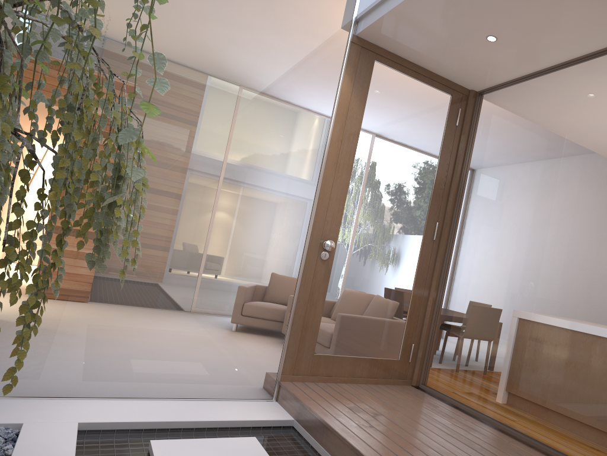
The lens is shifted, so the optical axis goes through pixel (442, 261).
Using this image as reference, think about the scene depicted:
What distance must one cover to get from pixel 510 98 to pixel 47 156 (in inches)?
115

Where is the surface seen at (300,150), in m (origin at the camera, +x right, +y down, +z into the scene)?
(-0.99, -0.75, 3.38)

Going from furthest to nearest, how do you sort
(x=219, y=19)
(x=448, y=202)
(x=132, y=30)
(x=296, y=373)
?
(x=448, y=202) → (x=296, y=373) → (x=219, y=19) → (x=132, y=30)

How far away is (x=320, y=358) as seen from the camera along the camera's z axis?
3.57m

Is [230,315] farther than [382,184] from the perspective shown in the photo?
No

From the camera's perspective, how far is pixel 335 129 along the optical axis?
350 cm

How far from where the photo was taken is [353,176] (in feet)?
11.9

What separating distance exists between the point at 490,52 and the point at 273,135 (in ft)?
5.12

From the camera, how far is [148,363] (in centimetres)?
296

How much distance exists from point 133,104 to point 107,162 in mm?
191

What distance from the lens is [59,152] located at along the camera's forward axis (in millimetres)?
995

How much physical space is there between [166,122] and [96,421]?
1.67 meters

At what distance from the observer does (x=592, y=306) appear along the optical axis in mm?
2832

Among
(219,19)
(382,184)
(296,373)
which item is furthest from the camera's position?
(382,184)

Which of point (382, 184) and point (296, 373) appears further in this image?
point (382, 184)

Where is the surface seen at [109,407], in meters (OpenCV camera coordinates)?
(-1.82, 0.80, 2.75)

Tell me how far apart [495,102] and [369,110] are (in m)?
1.00

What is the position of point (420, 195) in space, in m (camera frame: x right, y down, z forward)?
(-0.19, -0.52, 3.95)

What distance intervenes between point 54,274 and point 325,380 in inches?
68.5

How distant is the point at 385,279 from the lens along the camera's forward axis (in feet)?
12.6

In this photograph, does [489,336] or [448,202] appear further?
[448,202]

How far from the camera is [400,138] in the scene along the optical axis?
12.5 feet

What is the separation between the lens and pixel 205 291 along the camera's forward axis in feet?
10.2
